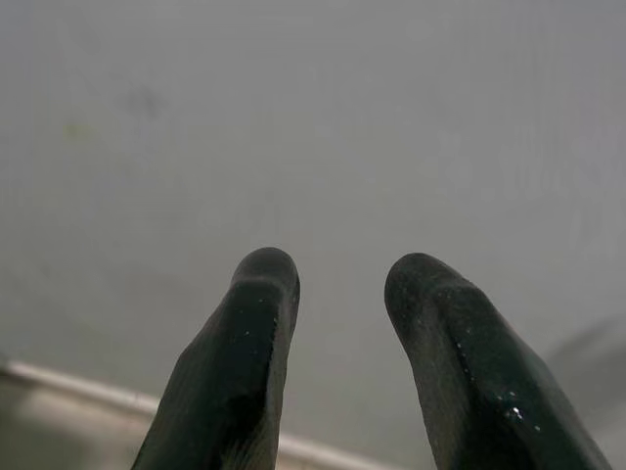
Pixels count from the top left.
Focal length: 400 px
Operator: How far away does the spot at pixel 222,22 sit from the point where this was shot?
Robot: 21.2 cm.
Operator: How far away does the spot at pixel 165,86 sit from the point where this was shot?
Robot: 24.8 cm.
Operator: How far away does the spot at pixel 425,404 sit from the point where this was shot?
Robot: 8.2 cm.
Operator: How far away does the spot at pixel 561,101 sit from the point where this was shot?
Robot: 19.8 cm.
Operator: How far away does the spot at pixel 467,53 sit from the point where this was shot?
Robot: 19.4 cm.
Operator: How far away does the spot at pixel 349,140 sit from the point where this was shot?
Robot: 24.4 cm.
